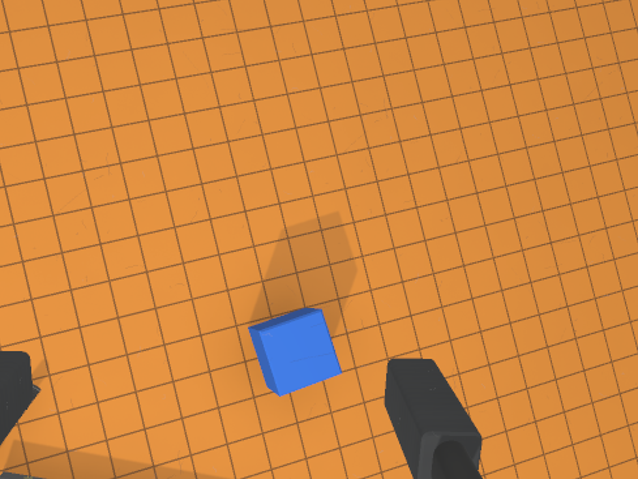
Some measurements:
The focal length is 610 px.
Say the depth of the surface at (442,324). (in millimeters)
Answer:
372 millimeters
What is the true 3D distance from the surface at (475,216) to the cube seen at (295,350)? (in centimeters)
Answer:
14.8 centimeters
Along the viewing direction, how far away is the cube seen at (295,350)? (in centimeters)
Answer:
31.0 centimeters
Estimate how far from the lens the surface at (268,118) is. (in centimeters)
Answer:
35.3 centimeters
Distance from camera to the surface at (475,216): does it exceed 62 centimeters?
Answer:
No
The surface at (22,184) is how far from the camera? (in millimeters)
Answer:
311 millimeters
